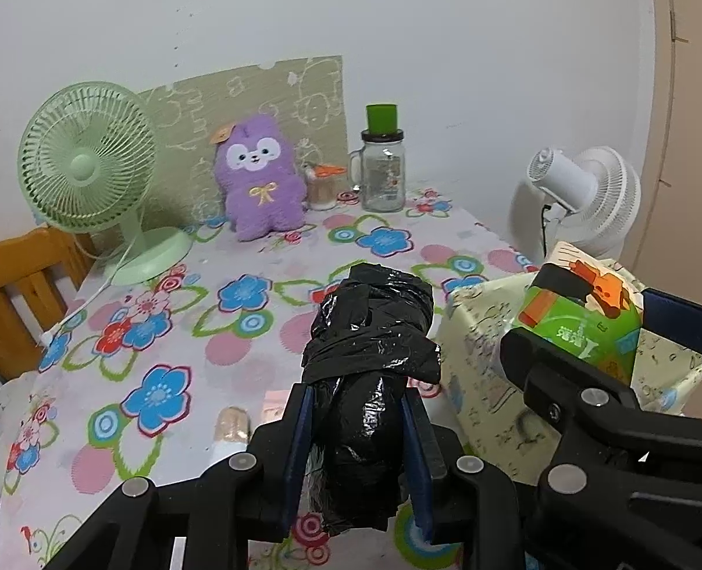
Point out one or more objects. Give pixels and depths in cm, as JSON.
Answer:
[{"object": "purple plush", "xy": [261, 181], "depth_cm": 54.8}, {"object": "black plastic bag roll", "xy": [371, 338], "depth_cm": 12.2}]

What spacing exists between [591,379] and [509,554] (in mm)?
50

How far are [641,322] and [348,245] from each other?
44.1 centimetres

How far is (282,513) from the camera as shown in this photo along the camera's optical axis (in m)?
0.06

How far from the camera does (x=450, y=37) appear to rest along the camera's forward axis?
598mm

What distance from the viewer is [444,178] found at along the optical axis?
780 millimetres

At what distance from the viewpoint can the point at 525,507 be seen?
5.8cm

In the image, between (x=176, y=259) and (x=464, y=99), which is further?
(x=464, y=99)

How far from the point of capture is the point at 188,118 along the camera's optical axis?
55.8 centimetres

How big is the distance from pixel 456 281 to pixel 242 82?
503mm

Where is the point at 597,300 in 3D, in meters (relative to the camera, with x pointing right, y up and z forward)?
(0.097, -0.005, 0.117)

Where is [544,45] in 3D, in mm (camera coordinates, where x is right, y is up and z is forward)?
(474, 599, 642)

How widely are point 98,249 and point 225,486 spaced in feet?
2.49

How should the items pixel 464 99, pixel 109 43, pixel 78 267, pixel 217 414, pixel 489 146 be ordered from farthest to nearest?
pixel 489 146, pixel 464 99, pixel 78 267, pixel 109 43, pixel 217 414

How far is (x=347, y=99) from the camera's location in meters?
0.63

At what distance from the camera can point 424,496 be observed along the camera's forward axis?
0.216ft

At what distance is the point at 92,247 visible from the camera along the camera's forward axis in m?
0.60

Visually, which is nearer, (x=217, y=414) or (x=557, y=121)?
(x=217, y=414)
